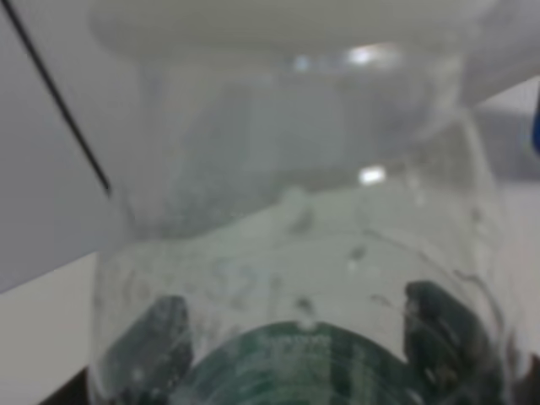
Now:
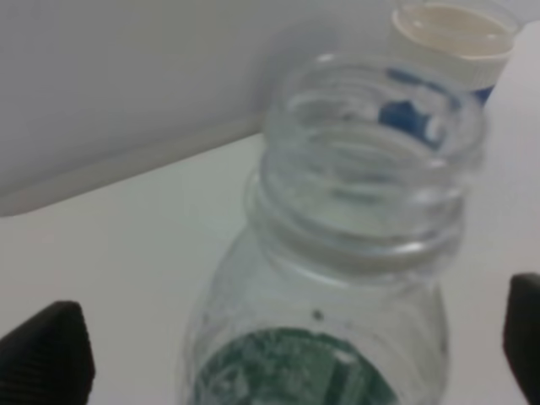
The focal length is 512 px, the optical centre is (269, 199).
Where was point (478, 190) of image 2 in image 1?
out of view
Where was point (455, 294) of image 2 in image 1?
out of view
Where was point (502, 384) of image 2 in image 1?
out of view
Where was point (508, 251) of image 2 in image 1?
out of view
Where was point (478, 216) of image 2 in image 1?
out of view
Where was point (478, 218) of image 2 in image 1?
out of view
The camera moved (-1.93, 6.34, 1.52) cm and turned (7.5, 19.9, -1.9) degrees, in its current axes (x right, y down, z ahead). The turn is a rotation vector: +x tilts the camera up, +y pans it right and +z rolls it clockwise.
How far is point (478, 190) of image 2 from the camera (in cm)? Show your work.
Match in image 1: out of view, so can't triangulate
Depth ≈ 31.6 cm
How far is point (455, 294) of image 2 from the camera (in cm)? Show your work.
Match in image 1: out of view, so can't triangulate
Depth ≈ 24.8 cm
